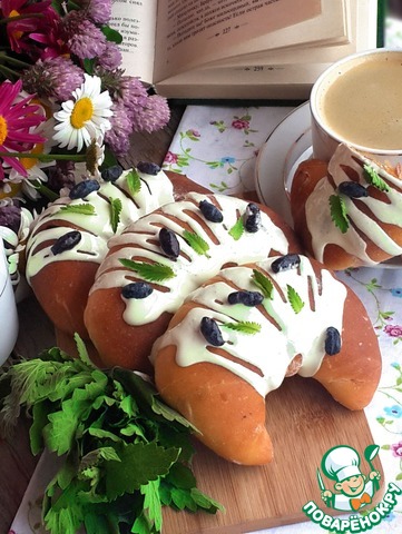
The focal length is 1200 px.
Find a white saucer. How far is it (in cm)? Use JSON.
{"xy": [283, 159], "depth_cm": 75.4}
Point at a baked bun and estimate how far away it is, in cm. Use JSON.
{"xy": [263, 350], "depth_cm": 58.9}
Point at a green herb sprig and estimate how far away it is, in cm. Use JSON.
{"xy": [149, 269], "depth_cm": 61.5}
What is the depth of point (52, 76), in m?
0.70
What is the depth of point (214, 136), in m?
0.81
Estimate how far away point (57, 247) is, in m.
0.65
